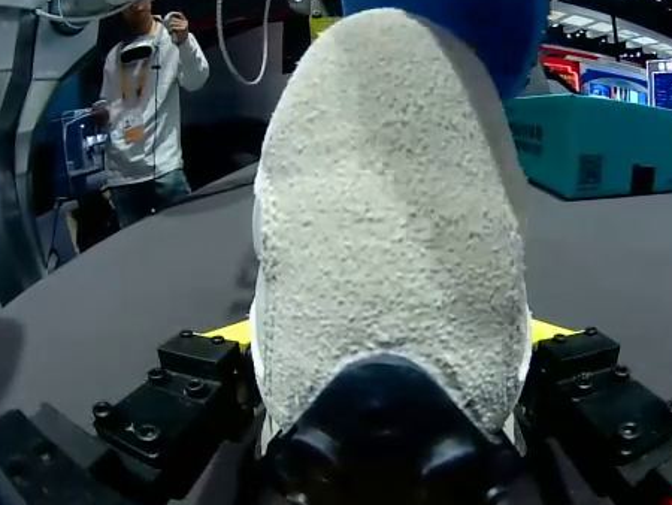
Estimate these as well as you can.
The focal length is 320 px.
How far does the spot at pixel <487, 197> lie from the point of view of this shot? Measure in cm. A rough figure will do. Reply in plain English. Answer: Estimated at 6 cm.
Range to the spot at pixel <315, 62>? Measure in cm. A rough figure will do. Reply in plain English. Answer: The depth is 6 cm.
I'm wondering how far the spot at pixel <278, 27> is from the spot at pixel <315, 62>. Measure in cm. A rough figure will do. Reply in plain English. Answer: Best guess: 287 cm.
what is distance of the spot at pixel <463, 263> to the camera
Measure in cm. A rough figure will do. Reply in plain English. Answer: It's roughly 6 cm from the lens.
how far is the spot at pixel <272, 357> from the spot at pixel <463, 263> in real life
Measure in cm. A rough figure will do. Reply in plain English. Answer: My estimate is 5 cm.
Quick check: how far is the spot at pixel <538, 93> from the spot at pixel <520, 99>? Measure in cm. A rough figure will do. Reply in plain English. Answer: roughly 35 cm
Checking: how far is the spot at pixel <278, 27> from my camera right now? Measure in cm. A rough figure will do. Reply in plain English. Answer: The spot at pixel <278, 27> sits about 219 cm away.
